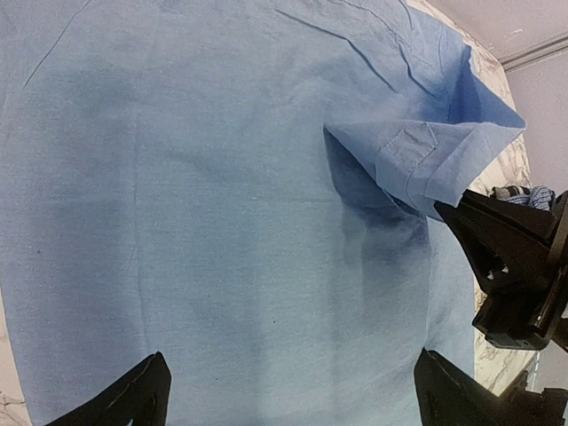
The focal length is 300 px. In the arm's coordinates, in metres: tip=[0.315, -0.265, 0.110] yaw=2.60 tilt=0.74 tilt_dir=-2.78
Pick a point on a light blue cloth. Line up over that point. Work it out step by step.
Light blue cloth: pixel (193, 216)
Going straight down, the gripper lands at: (216, 321)
Error right in the image ≈ -0.015 m
Error up in the image ≈ 0.066 m
Image right, in the arm's axes = (cos(yaw), sin(yaw)) = (cos(2.60), sin(2.60)) = (-0.857, 0.516)
Image up, in the arm's axes = (-sin(yaw), cos(yaw)) = (-0.516, -0.857)
Move = error right * image right + error up * image up = -0.015 * (-0.857, 0.516) + 0.066 * (-0.516, -0.857) = (-0.021, -0.064) m
Target = tip + move = (0.315, -0.265) + (-0.021, -0.064) = (0.294, -0.329) m
Length of the move = sqrt((-0.021)^2 + (-0.064)^2) = 0.067 m
Already lined up (within 0.02 m)? 0.067 >= 0.02, so no
